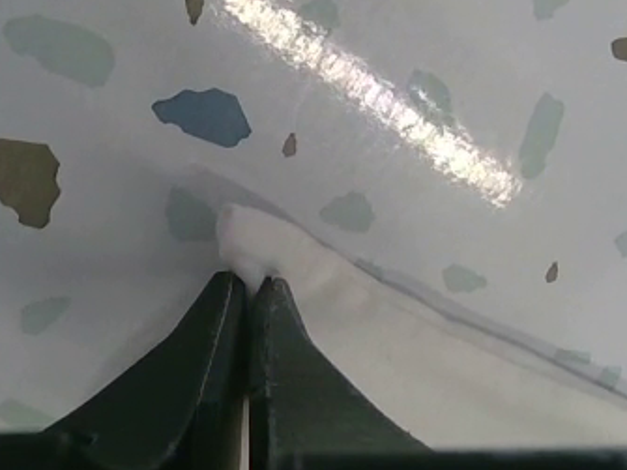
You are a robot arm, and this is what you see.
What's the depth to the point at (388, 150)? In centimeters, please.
15.7 centimeters
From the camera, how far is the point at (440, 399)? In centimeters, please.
18.4 centimeters
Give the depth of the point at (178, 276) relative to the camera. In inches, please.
6.2 inches
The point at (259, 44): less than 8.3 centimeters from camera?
nope
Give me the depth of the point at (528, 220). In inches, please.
6.7 inches
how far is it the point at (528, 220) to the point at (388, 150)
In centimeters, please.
3.9 centimeters
